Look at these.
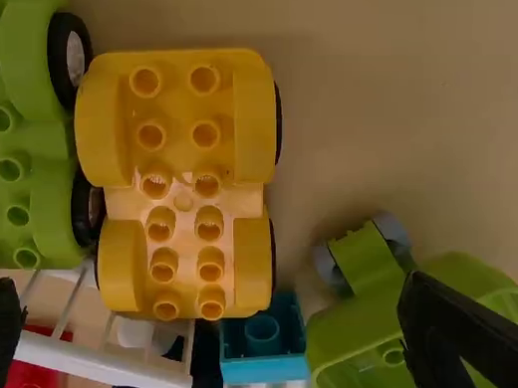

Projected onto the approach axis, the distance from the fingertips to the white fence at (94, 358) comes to 0.5 inches.
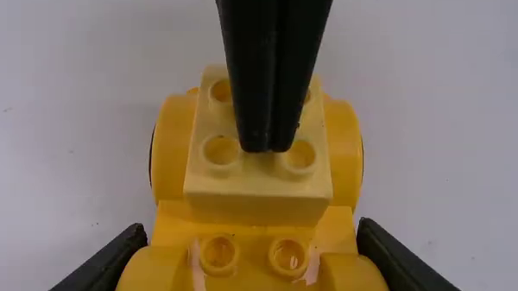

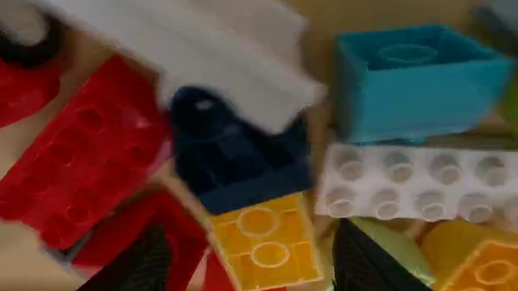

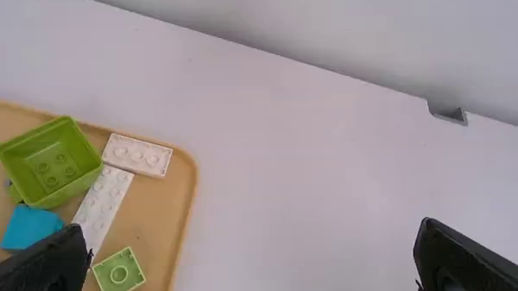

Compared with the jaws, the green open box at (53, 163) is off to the left.
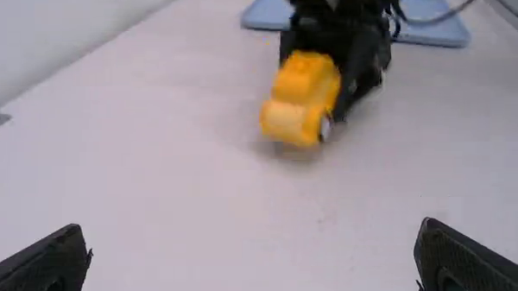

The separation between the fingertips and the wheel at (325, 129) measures 8.1 inches.
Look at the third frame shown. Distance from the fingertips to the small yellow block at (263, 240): 0.8 inches.
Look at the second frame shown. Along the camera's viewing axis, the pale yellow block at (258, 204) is 3.0 inches out.
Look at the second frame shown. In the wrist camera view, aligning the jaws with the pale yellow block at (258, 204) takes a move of 0.1 inches to the right and 0.8 inches up.
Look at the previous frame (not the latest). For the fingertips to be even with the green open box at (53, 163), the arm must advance 7.3 inches.
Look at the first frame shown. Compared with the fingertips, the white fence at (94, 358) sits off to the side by 1.4 inches to the left.
